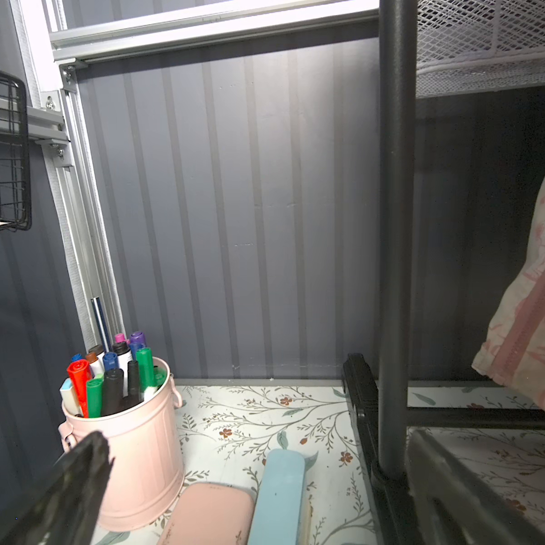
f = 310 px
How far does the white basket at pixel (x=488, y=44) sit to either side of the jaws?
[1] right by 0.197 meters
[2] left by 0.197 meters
[1] right by 0.197 meters
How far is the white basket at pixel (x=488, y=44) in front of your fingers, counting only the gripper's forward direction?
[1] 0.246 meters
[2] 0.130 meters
[1] 0.246 meters
